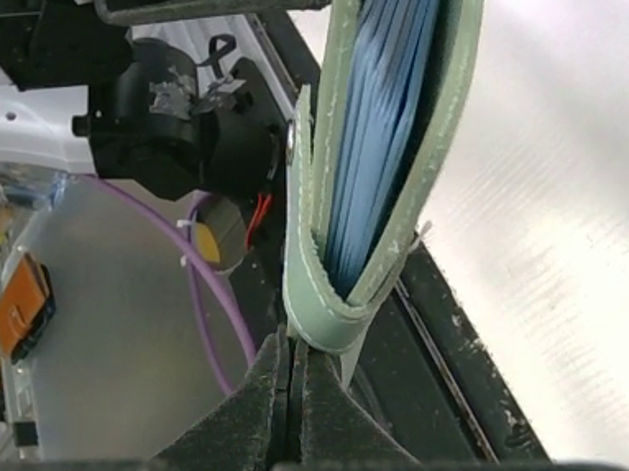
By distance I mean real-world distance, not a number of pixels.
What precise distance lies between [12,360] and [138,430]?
0.965ft

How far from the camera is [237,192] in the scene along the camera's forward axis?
479 mm

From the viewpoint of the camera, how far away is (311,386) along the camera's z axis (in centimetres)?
10.6

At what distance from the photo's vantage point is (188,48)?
2.035 feet

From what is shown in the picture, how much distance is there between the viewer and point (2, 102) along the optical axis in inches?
14.79

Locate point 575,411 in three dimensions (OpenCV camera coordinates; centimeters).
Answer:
(12.4, 8.3, 29.9)

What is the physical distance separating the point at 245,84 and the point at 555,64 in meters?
0.268

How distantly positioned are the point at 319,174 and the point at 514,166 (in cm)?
25.2

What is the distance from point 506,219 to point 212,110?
21.5 centimetres

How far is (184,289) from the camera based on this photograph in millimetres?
557

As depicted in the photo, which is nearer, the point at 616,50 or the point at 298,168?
the point at 298,168

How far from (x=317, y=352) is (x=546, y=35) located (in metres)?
0.283

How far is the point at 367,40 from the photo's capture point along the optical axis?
110 millimetres

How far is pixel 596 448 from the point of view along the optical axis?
0.289 metres

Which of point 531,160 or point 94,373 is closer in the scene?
point 531,160

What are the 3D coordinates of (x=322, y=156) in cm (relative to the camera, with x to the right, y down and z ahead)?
(0.2, -1.4, 11.8)

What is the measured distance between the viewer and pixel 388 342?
1.278 feet

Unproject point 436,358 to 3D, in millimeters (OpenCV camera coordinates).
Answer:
(70, 70, 365)

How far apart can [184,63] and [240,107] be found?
4.20 inches

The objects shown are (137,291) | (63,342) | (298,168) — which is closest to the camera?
(298,168)

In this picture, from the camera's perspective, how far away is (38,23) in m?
0.278

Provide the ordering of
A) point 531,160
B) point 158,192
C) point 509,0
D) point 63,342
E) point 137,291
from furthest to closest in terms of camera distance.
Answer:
1. point 63,342
2. point 137,291
3. point 158,192
4. point 509,0
5. point 531,160

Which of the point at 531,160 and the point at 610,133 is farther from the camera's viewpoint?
the point at 531,160
